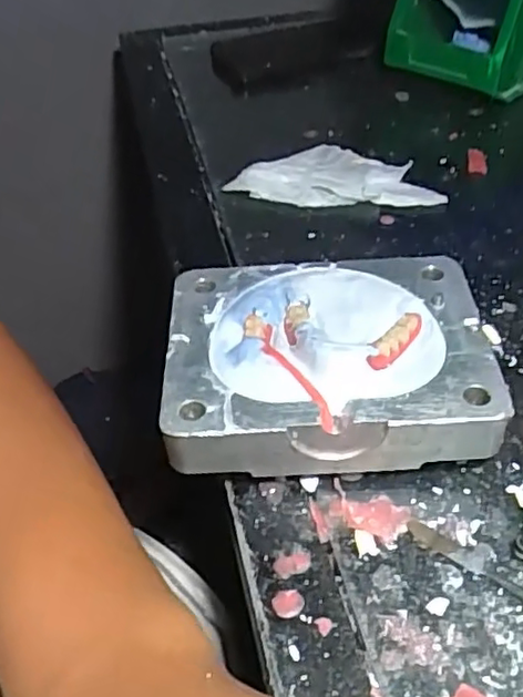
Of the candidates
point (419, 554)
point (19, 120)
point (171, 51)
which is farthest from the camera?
point (19, 120)

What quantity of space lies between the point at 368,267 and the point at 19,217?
0.854 meters

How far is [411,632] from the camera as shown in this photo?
0.806 feet

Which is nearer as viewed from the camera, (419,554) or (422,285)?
(419,554)

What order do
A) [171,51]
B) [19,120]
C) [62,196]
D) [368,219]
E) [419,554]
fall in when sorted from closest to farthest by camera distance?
[419,554] < [368,219] < [171,51] < [19,120] < [62,196]

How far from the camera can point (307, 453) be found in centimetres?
28.5

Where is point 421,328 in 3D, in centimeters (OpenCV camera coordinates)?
(7.2, -0.9, 31.6)

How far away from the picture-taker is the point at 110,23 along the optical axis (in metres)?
0.708

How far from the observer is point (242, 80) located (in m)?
0.591

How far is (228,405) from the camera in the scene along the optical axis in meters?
0.284

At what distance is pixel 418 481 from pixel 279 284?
11.2 centimetres

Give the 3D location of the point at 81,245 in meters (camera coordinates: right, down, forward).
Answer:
(-0.278, -0.158, 1.102)

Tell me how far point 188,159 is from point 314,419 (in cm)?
30.7

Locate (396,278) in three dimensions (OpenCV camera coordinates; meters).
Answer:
(0.065, -0.033, 0.341)

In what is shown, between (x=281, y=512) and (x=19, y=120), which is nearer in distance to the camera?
(x=281, y=512)

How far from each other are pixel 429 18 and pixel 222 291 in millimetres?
347

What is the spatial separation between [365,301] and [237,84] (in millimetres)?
341

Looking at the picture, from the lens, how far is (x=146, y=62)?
2.020 ft

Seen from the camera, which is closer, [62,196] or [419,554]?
[419,554]

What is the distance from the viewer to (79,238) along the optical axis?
1093 mm

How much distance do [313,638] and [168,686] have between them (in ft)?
0.254

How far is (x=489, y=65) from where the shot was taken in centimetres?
49.6

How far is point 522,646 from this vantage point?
240mm
